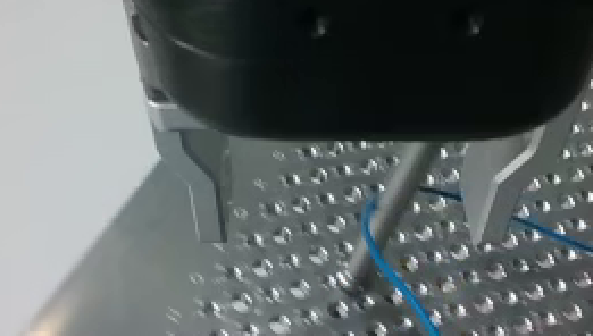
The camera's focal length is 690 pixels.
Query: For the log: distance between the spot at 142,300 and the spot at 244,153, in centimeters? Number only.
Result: 9.3
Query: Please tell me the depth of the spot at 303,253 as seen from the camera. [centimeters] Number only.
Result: 33.1
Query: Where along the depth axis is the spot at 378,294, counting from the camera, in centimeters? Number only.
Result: 32.5
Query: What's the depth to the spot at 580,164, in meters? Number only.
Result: 0.385
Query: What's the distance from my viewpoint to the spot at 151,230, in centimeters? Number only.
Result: 32.5
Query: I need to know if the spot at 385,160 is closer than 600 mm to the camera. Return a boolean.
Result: true
